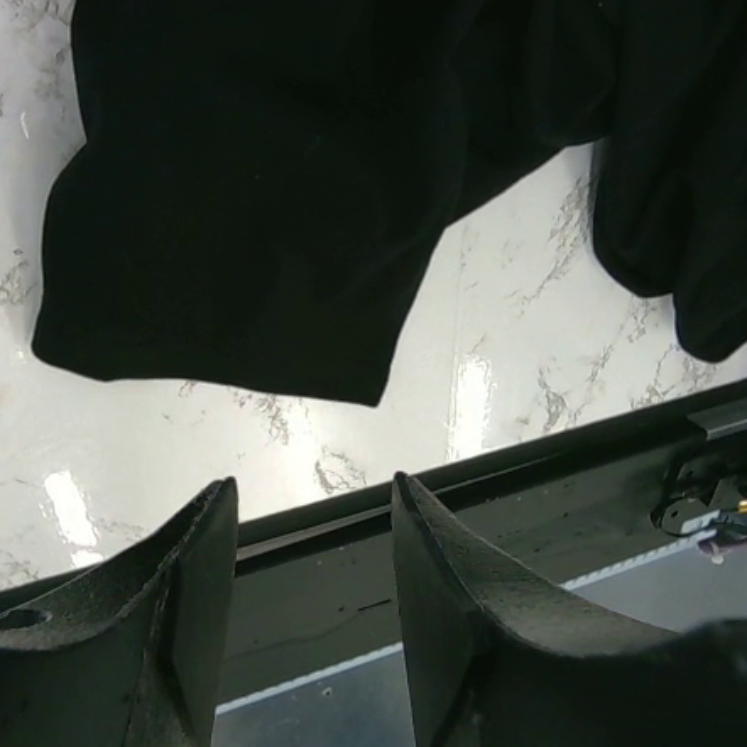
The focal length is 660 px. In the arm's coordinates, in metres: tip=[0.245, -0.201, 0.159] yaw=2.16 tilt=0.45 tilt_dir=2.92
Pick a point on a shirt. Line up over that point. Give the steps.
Shirt: pixel (276, 185)
Spot straight below the gripper: (202, 284)
Error right in the picture ≈ 0.025 m
Error up in the picture ≈ 0.039 m
Picture right, in the arm's axes = (cos(yaw), sin(yaw)) = (cos(2.16), sin(2.16)) = (-0.556, 0.831)
Picture up, in the arm's axes = (-sin(yaw), cos(yaw)) = (-0.831, -0.556)
Move = error right × picture right + error up × picture up = 0.025 × (-0.556, 0.831) + 0.039 × (-0.831, -0.556) = (-0.046, -0.001) m
Target = tip + move = (0.245, -0.201) + (-0.046, -0.001) = (0.199, -0.202) m
Distance to move = √((-0.046)² + (-0.001)²) = 0.046 m
Lined up already (within 0.02 m)? 0.046 ≥ 0.02, so no
